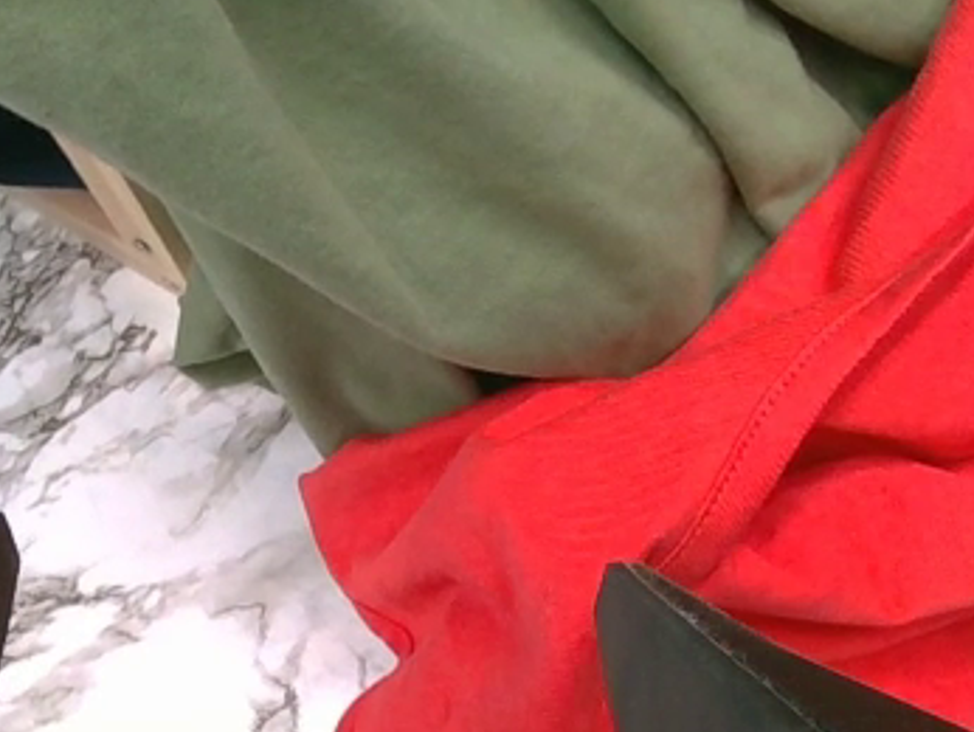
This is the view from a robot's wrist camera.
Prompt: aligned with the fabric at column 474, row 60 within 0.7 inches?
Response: Nope

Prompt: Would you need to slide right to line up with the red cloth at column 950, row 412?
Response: Yep

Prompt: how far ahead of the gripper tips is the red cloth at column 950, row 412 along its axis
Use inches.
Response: 2.8 inches

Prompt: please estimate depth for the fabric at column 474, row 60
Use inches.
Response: 7.3 inches

